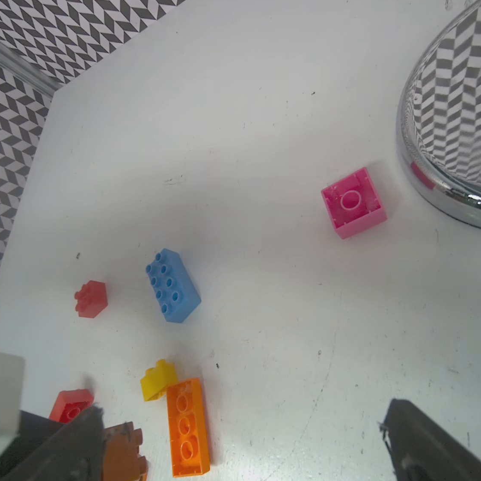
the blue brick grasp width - 0.036m.
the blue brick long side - 0.065m.
